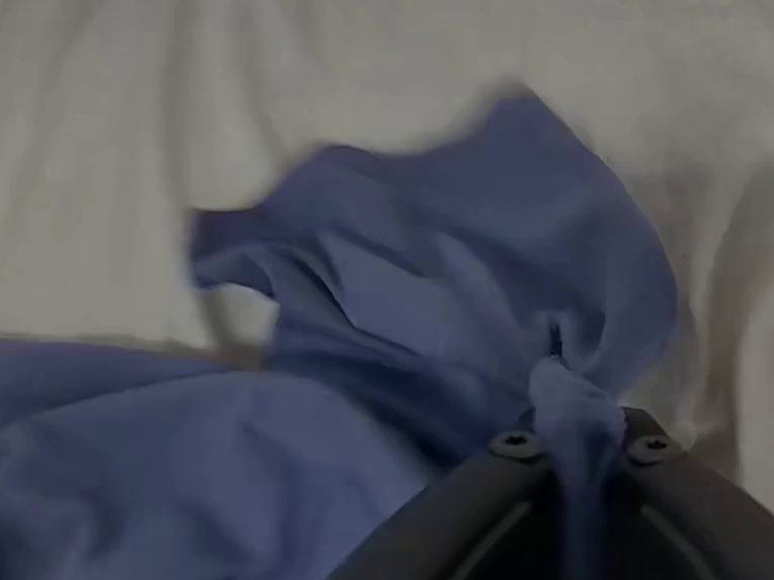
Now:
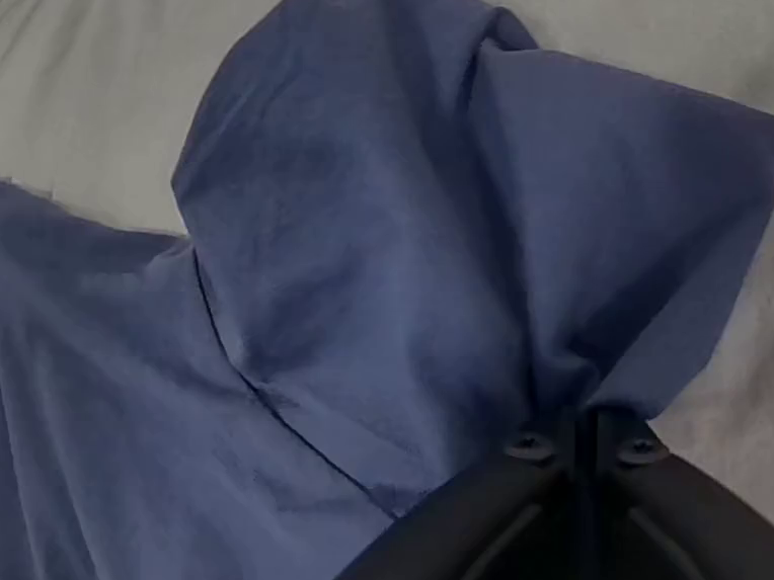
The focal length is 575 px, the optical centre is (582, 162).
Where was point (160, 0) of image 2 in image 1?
[304, 22]
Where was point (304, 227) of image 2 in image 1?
[602, 279]
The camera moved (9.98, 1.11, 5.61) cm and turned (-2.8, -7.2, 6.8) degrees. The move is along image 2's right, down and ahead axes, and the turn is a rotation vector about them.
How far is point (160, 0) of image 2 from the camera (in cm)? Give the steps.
Match in image 1: (304, 22)
Lens distortion: too large to triangulate
Estimated depth ≈ 24.6 cm
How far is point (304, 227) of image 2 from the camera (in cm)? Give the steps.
Match in image 1: (602, 279)
Lens distortion: too large to triangulate
Estimated depth ≈ 12.7 cm
